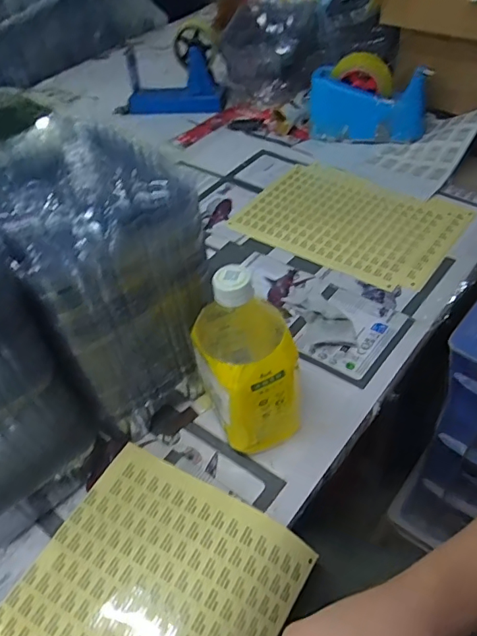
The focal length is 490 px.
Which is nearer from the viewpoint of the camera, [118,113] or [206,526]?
[206,526]

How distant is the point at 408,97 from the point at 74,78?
29.18 inches

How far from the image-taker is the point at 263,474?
48.1 cm

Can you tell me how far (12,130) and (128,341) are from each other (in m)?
0.810

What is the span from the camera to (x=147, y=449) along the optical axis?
19.99 inches

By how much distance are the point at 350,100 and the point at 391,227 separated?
11.81 inches

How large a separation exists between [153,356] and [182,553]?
0.181 m

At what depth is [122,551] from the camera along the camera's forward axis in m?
0.424

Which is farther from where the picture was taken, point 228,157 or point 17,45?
point 17,45

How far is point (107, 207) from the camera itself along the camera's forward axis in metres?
0.410

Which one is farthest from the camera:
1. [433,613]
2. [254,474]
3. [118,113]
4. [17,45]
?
[17,45]

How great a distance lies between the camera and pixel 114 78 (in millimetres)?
1149

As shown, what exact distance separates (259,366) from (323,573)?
0.252 meters

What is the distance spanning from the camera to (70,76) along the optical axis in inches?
46.42

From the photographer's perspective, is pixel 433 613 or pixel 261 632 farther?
pixel 261 632

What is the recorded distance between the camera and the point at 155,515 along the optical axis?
44.6 centimetres

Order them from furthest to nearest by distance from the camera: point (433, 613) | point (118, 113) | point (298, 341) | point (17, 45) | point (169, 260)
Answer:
point (17, 45)
point (118, 113)
point (298, 341)
point (169, 260)
point (433, 613)

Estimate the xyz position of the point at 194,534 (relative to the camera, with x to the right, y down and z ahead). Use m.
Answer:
(-0.039, 0.198, 0.430)

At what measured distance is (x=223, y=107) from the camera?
107.8 centimetres

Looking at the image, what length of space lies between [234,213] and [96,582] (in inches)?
22.78

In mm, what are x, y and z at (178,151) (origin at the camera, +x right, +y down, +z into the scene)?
(-107, -296, 913)

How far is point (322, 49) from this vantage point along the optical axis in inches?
42.64

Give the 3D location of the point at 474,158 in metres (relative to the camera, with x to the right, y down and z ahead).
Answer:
(0.414, -0.276, 0.874)
